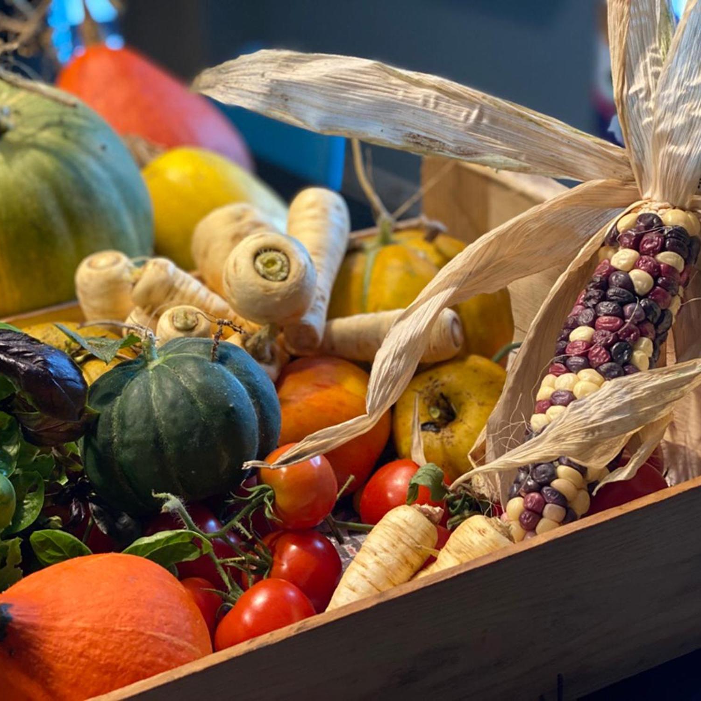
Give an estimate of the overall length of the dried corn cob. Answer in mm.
I'd guess 179 millimeters.

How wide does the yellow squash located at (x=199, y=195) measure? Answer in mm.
92 millimeters or so.

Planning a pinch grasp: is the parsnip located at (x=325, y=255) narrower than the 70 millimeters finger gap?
Yes

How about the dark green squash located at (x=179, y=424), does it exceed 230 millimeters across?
No

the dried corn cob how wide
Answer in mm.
47 millimeters wide.

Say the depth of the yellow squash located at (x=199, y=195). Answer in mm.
1159 millimeters.

